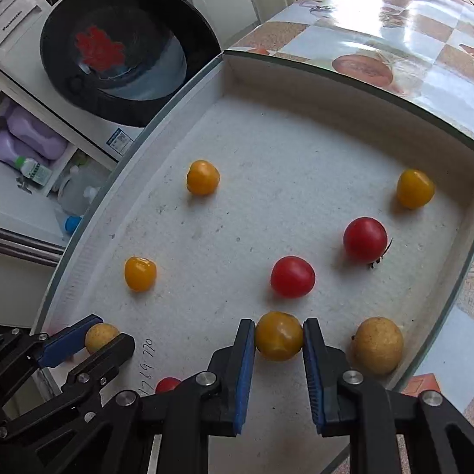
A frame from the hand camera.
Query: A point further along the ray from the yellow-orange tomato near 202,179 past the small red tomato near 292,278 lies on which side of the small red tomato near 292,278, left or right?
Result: Right
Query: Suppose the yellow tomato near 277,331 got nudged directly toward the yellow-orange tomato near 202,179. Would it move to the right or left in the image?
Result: Left
